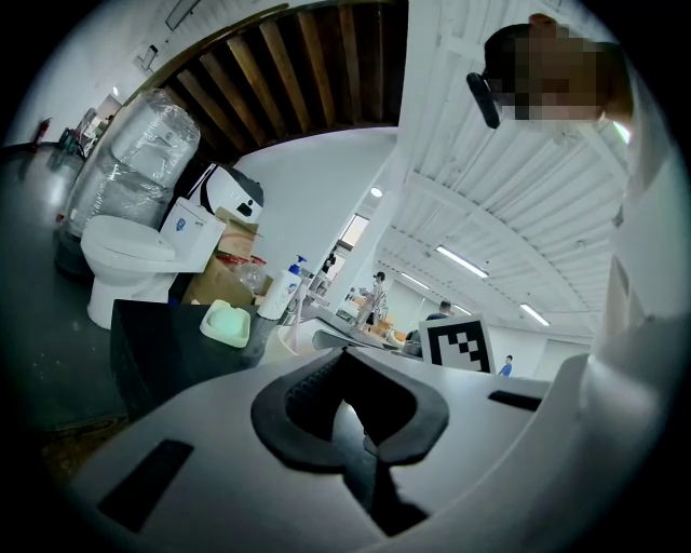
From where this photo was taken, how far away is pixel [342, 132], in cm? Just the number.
157.7
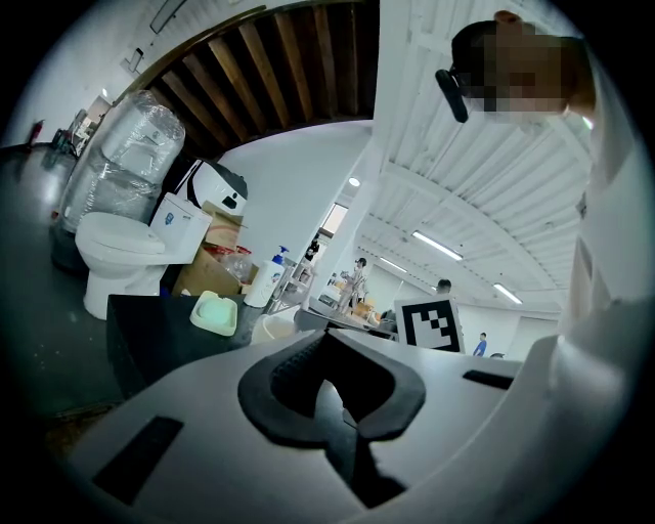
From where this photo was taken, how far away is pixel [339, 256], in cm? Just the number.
217.6
